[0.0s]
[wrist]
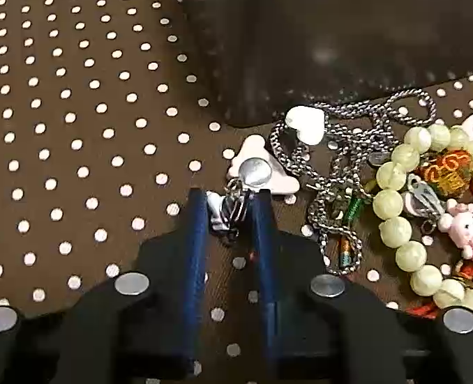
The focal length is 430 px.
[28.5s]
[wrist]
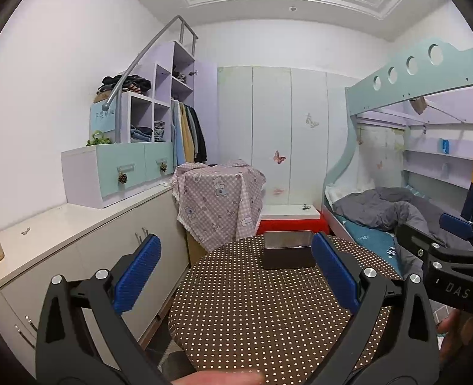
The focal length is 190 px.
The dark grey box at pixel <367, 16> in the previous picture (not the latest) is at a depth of 0.115 m.
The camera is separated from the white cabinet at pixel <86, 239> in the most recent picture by 0.489 m.
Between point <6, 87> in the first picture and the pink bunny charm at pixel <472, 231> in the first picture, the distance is 0.176 m.
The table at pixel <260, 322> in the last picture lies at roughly 0.287 m from the camera.
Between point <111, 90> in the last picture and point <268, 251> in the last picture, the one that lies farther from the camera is point <111, 90> in the last picture.
